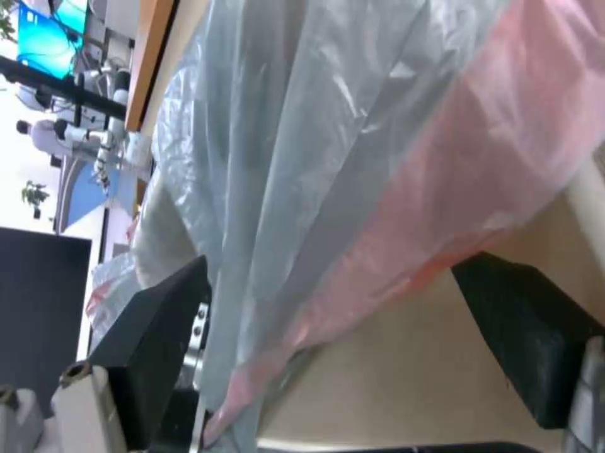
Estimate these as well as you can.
Prompt: what depth is point (163, 260) at
I need it in centimeters. Roughly is fine.
Response: 22 cm

